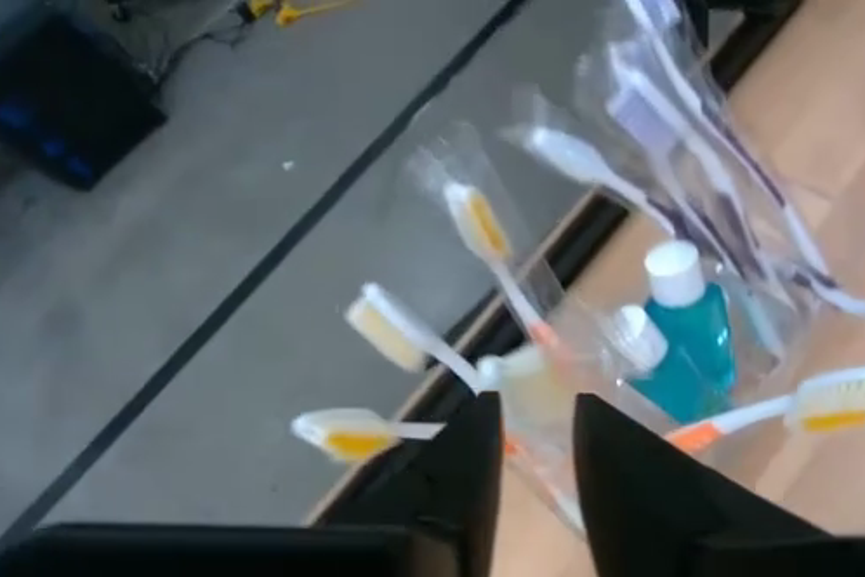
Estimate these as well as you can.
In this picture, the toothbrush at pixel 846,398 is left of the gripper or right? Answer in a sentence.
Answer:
The answer is right.
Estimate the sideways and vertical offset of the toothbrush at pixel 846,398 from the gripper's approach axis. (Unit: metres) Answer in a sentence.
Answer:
It's 0.109 m to the right and 0.032 m down in the gripper's frame.
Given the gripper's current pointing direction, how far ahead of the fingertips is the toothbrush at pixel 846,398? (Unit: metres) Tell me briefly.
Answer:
Close to 0.066 m.
